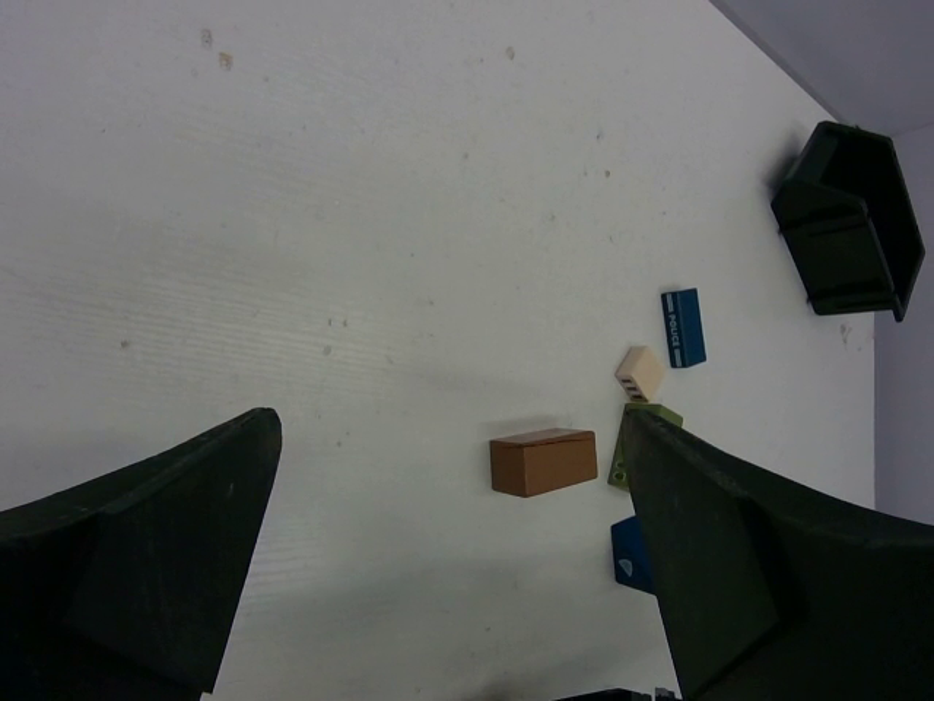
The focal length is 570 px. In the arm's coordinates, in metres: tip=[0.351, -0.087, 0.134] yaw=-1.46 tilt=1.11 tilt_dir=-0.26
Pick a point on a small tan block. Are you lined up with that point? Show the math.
Small tan block: pixel (638, 373)
Spot straight below the gripper: (276, 443)
Offset right in the picture ~ 0.250 m
Offset up in the picture ~ 0.049 m
Picture right, in the arm's axes = (cos(yaw), sin(yaw)) = (cos(-1.46), sin(-1.46)) = (0.111, -0.994)
Picture up, in the arm's axes = (-sin(yaw), cos(yaw)) = (0.994, 0.111)
Move = offset right * picture right + offset up * picture up = 0.250 * (0.111, -0.994) + 0.049 * (0.994, 0.111) = (0.076, -0.243) m
Goal = tip + move = (0.351, -0.087) + (0.076, -0.243) = (0.427, -0.330) m
Length of the move = sqrt(0.076**2 + (-0.243)**2) = 0.255 m
Lined up (within 0.02 m)? 0.255 >= 0.02, so no
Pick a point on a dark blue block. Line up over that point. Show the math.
Dark blue block: pixel (685, 327)
Spot straight below the gripper: (276, 443)
Offset right in the picture ~ 0.305 m
Offset up in the picture ~ 0.087 m
Picture right, in the arm's axes = (cos(yaw), sin(yaw)) = (cos(-1.46), sin(-1.46)) = (0.111, -0.994)
Picture up, in the arm's axes = (-sin(yaw), cos(yaw)) = (0.994, 0.111)
Move = offset right * picture right + offset up * picture up = 0.305 * (0.111, -0.994) + 0.087 * (0.994, 0.111) = (0.120, -0.294) m
Goal = tip + move = (0.351, -0.087) + (0.120, -0.294) = (0.471, -0.381) m
Length of the move = sqrt(0.120**2 + (-0.294)**2) = 0.318 m
Already lined up (within 0.02 m)? 0.318 >= 0.02, so no
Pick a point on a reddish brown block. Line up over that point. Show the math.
Reddish brown block: pixel (543, 463)
Spot straight below the gripper: (276, 443)
Offset right in the picture ~ 0.142 m
Offset up in the picture ~ -0.012 m
Picture right, in the arm's axes = (cos(yaw), sin(yaw)) = (cos(-1.46), sin(-1.46)) = (0.111, -0.994)
Picture up, in the arm's axes = (-sin(yaw), cos(yaw)) = (0.994, 0.111)
Move = offset right * picture right + offset up * picture up = 0.142 * (0.111, -0.994) + (-0.012) * (0.994, 0.111) = (0.004, -0.142) m
Goal = tip + move = (0.351, -0.087) + (0.004, -0.142) = (0.355, -0.229) m
Length of the move = sqrt(0.004**2 + (-0.142)**2) = 0.142 m
Already lined up (within 0.02 m)? 0.142 >= 0.02, so no
